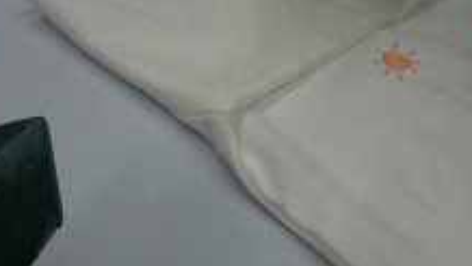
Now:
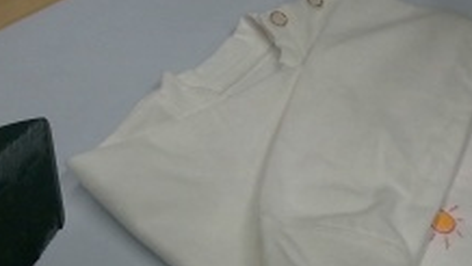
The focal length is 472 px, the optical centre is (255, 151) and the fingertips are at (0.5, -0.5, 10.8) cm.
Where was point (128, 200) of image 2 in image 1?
[79, 18]
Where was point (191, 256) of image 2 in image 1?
[134, 63]
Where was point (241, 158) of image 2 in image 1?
[200, 3]
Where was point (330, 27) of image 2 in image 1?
out of view
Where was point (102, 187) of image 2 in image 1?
[54, 7]
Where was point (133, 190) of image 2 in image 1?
[86, 11]
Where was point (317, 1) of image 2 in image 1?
out of view
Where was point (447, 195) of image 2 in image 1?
[403, 43]
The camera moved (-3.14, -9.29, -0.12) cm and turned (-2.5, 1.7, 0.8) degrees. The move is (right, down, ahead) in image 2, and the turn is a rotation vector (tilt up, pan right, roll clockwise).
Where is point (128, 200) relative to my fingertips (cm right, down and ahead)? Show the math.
Match in image 1: (79, 18)
Lens distortion: small
With the camera's turn undone = (79, 18) rotated by (2.5, -1.7, -0.8) degrees = (58, -4)
Parallax in y = -4 − 200 = -204 px
Pixels from centre = -4 − 151 = -155 px
Depth = (focal length × move down − pixels from centre × move ahead) ÷ parallax = (472 × (-9.29) − (-155) × (-0.12)) ÷ (-204) = (-4384.88 − 18.6) ÷ (-204) = -4403.48 ÷ (-204) = 21.6 cm
Right of the camera = (x − centre x) × depth ÷ focal length = (128 − 255) × 21.6 ÷ 472 = -5.8 cm
Down from the camera = (y − centre y) × depth ÷ focal length = (200 − 151) × 21.6 ÷ 472 = 2.2 cm
From the fingertips = (right, down, depth) − fingertips = (-5.8, 2.2, 21.6) − (0.5, -0.5, 10.8) = (-6.3, 2.7, 10.8) cm
Would closing now pinch that exact spot? no
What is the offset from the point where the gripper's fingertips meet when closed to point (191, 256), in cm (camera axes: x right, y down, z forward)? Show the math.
Match in image 1: (134, 63)
Lens distortion: small
With the camera's turn undone = (134, 63) rotated by (2.5, -1.7, -0.8) degrees = (116, 43)
Parallax in y = 43 − 256 = -213 px
Pixels from centre = 43 − 151 = -108 px
Depth = (focal length × move down − pixels from centre × move ahead) ÷ parallax = (472 × (-9.29) − (-108) × (-0.12)) ÷ (-213) = (-4384.88 − 12.96) ÷ (-213) = -4397.84 ÷ (-213) = 20.6 cm
Right of the camera = (x − centre x) × depth ÷ focal length = (191 − 255) × 20.6 ÷ 472 = -2.8 cm
Down from the camera = (y − centre y) × depth ÷ focal length = (256 − 151) × 20.6 ÷ 472 = 4.6 cm
From the fingertips = (right, down, depth) − fingertips = (-2.8, 4.6, 20.6) − (0.5, -0.5, 10.8) = (-3.3, 5.1, 9.8) cm
Would closing now pinch that exact spot? no
